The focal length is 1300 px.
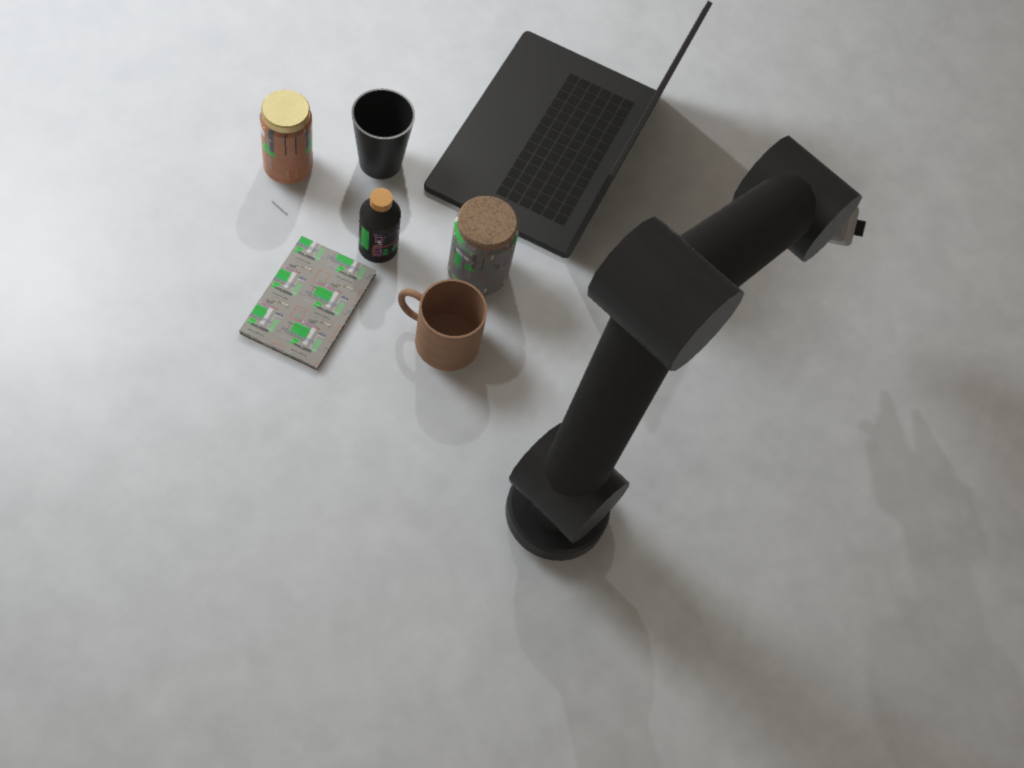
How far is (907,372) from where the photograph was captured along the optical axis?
1.87 meters

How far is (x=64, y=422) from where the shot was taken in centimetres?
167.0

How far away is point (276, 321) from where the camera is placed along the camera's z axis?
1.76 meters

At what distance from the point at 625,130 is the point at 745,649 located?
809 mm

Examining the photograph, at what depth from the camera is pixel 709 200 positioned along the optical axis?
1.96m

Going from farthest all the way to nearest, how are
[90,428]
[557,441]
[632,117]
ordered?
[632,117], [90,428], [557,441]

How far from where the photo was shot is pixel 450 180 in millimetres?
1903

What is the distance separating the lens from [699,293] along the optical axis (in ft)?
3.92

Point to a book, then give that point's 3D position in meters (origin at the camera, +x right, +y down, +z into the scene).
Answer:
(308, 303), at (-0.279, -0.111, 1.782)

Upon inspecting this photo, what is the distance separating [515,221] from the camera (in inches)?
68.53

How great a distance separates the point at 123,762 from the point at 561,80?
46.04 inches

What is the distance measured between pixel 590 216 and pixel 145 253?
2.024 feet

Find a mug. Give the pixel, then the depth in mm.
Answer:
(450, 318), 1807 mm

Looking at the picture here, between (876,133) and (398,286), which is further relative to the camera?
(876,133)

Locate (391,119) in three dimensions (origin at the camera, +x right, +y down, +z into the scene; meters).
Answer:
(-0.174, -0.383, 1.879)

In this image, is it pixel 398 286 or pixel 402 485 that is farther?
pixel 398 286

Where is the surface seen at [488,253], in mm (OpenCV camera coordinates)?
(-31, -174, 1734)

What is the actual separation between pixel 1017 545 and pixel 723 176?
0.69 m

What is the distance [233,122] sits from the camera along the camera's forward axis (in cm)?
191.5
